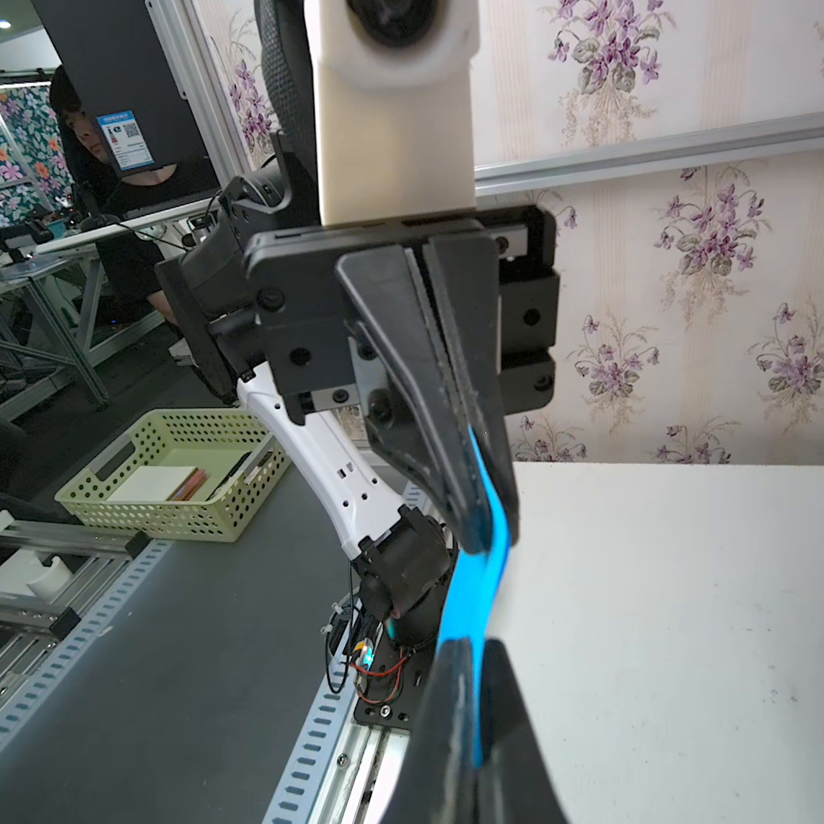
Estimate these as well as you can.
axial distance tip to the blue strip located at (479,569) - 1.2 centimetres
